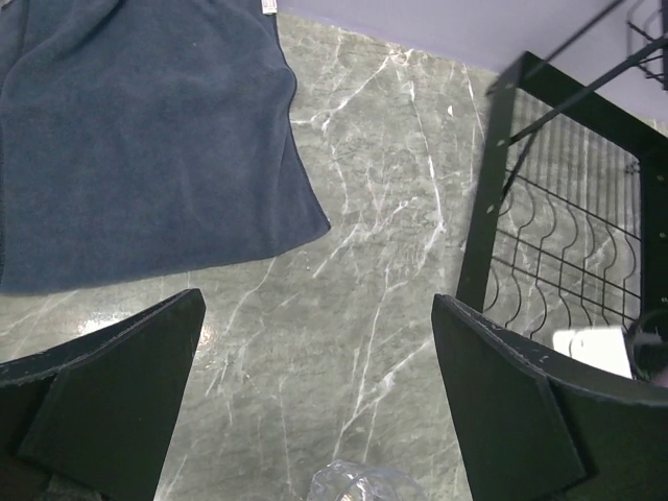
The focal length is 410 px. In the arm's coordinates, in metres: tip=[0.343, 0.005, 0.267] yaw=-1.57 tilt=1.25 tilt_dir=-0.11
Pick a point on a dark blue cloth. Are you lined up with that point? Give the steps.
Dark blue cloth: pixel (149, 161)
Spot straight below the gripper: (236, 360)
Error right in the image: about -0.102 m
Error up in the image: about 0.179 m
Image right, in the arm's axes = (cos(yaw), sin(yaw)) = (cos(-1.57), sin(-1.57)) = (0.001, -1.000)
Image up, in the arm's axes = (-sin(yaw), cos(yaw)) = (1.000, 0.001)
Move = error right * image right + error up * image up = -0.102 * (0.001, -1.000) + 0.179 * (1.000, 0.001) = (0.179, 0.102) m
Goal = tip + move = (0.343, 0.005) + (0.179, 0.102) = (0.522, 0.107) m
Distance to move = sqrt(0.179^2 + 0.102^2) = 0.206 m
Lined up (within 0.02 m)? 0.206 >= 0.02, so no
